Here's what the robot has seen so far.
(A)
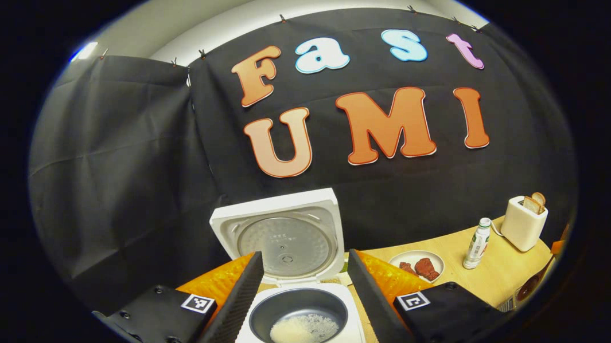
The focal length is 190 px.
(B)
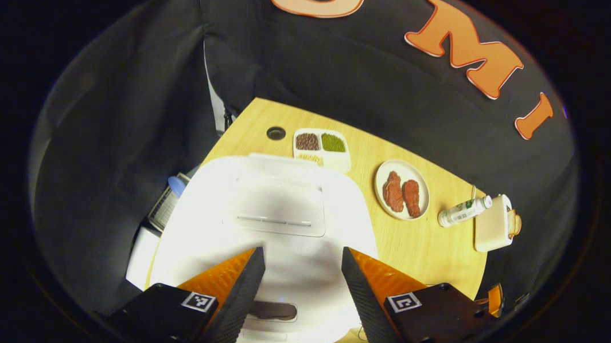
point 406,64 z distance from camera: 357mm
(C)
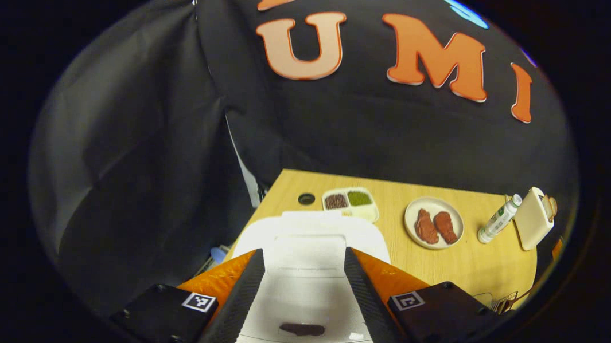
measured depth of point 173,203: 636mm
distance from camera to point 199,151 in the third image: 748mm
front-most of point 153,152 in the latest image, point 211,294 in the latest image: Point 211,294 in the latest image
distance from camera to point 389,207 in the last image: 553mm
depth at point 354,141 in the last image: 625mm
